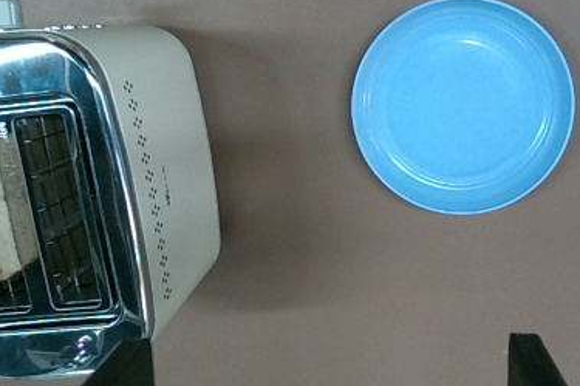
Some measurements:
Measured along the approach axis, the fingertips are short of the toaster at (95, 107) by 23 cm.
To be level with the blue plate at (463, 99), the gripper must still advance 39 cm.
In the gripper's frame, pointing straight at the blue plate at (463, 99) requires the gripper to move up.
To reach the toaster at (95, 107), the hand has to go left.
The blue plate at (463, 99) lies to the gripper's right.
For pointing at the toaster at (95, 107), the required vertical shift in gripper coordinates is up.
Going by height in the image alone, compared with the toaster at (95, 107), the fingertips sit lower.
